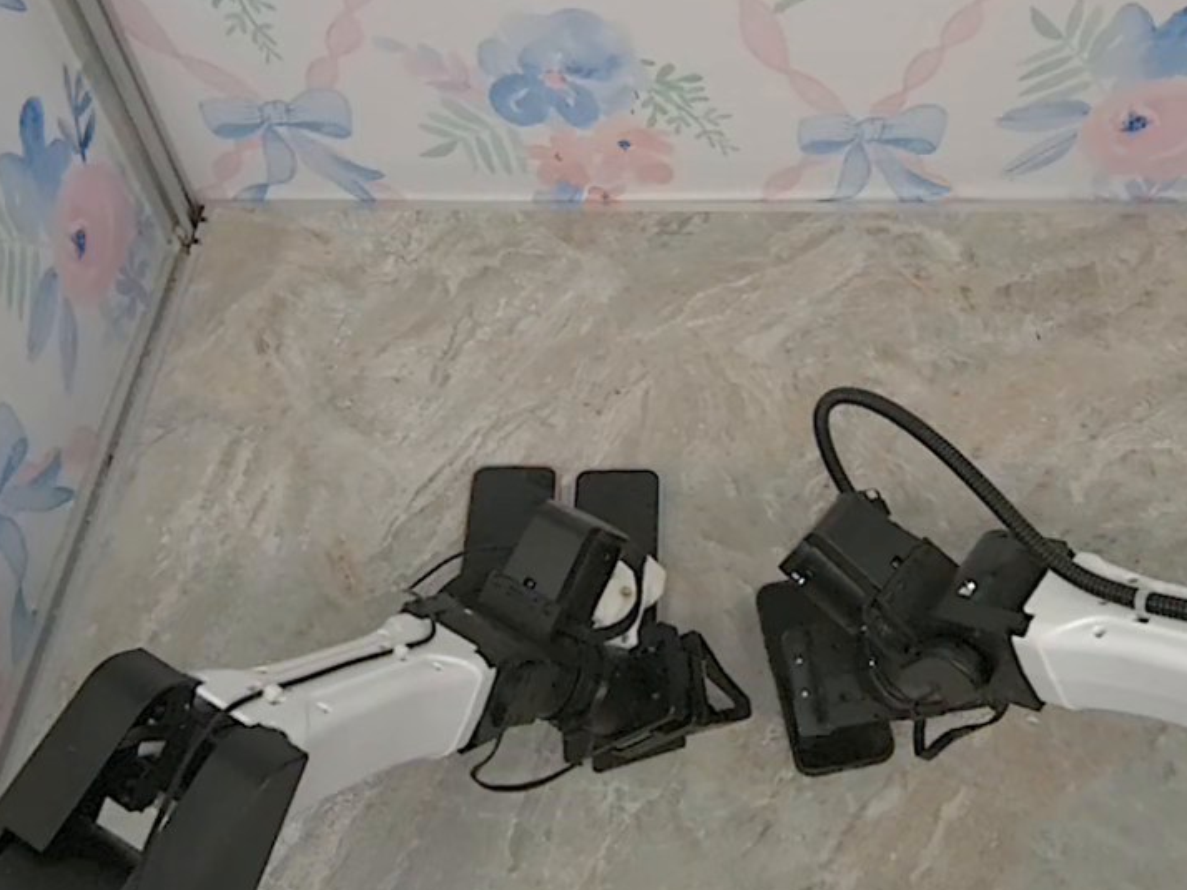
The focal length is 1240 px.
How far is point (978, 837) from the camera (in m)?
0.857
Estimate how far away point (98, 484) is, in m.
1.087
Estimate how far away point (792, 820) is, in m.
0.866
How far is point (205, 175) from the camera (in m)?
1.239
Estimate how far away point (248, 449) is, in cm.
105.4
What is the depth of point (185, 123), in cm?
118.3
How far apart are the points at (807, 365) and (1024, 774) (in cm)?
39.2
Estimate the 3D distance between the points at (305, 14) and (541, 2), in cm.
20.8
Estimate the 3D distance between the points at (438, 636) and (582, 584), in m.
0.120
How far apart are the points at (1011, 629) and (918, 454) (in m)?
0.461
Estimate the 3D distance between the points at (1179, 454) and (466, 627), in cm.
66.5
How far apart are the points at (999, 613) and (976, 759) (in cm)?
33.3
